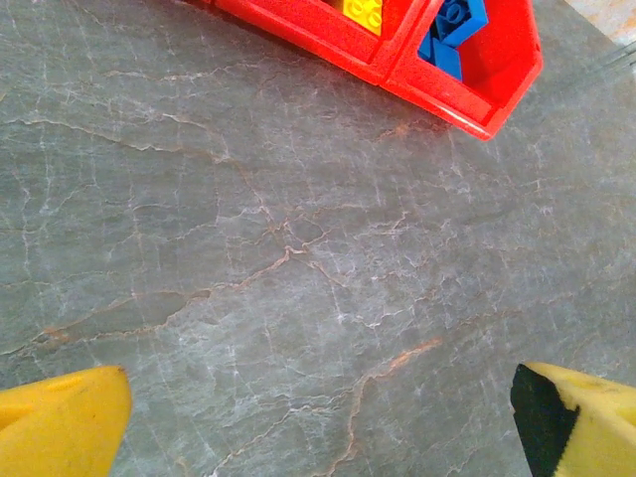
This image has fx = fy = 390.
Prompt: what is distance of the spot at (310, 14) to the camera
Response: 235 millimetres

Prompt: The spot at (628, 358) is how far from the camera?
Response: 427 millimetres

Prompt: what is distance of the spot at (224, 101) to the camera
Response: 238 millimetres

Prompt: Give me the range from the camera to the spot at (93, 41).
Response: 205 millimetres

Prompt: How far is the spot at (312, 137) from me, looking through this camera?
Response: 267 millimetres

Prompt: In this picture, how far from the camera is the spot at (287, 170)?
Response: 251 millimetres

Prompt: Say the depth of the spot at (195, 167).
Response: 218 millimetres

